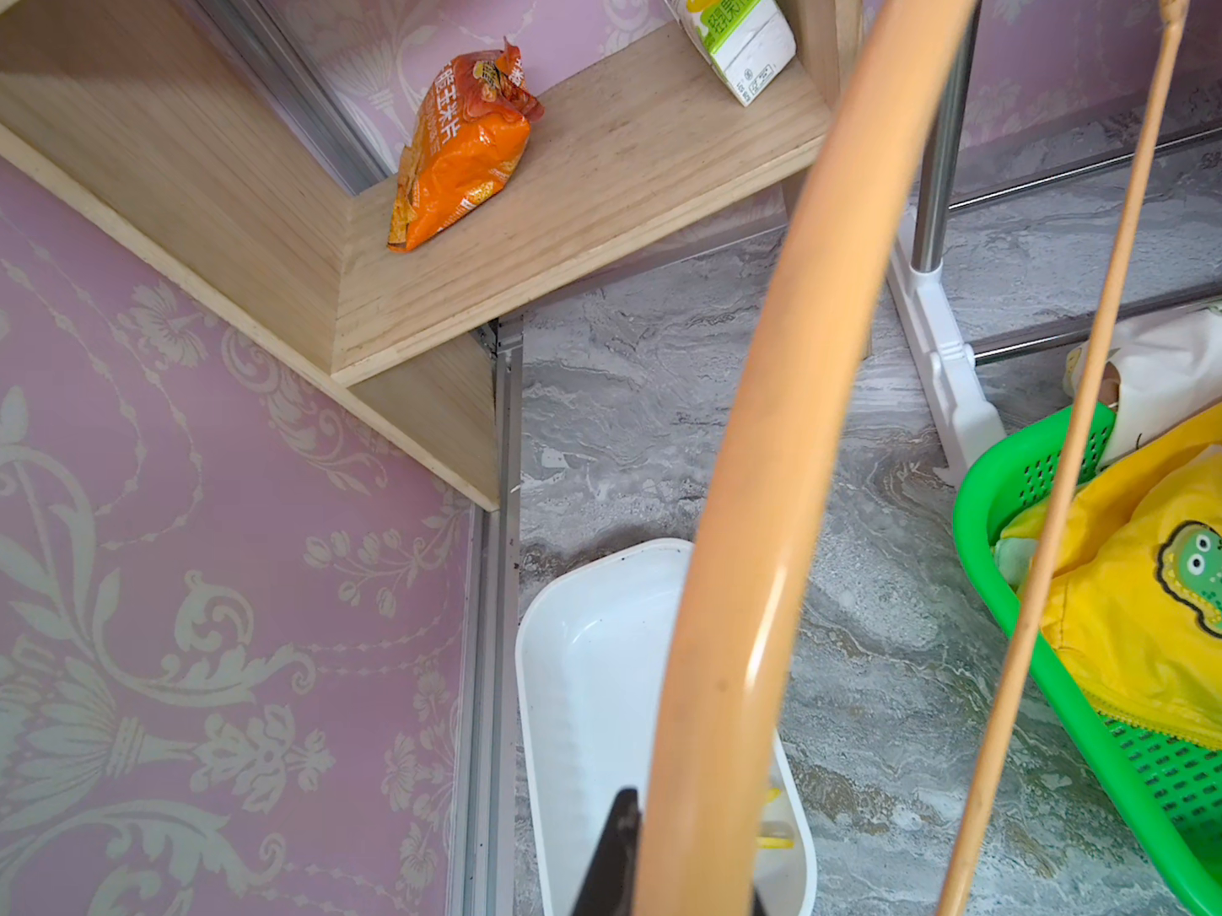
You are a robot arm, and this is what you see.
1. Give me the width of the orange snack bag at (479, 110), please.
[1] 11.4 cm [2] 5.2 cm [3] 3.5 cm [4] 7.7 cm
[4]
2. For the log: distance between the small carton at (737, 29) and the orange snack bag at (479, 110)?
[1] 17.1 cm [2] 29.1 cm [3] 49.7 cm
[1]
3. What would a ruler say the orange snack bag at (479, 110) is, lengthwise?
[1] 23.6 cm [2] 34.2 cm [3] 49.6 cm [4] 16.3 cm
[4]
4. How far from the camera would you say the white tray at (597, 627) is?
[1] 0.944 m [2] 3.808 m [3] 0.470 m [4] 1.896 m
[3]
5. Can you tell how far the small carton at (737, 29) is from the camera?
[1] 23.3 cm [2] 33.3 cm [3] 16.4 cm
[2]
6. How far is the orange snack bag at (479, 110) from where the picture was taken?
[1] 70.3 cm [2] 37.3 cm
[2]
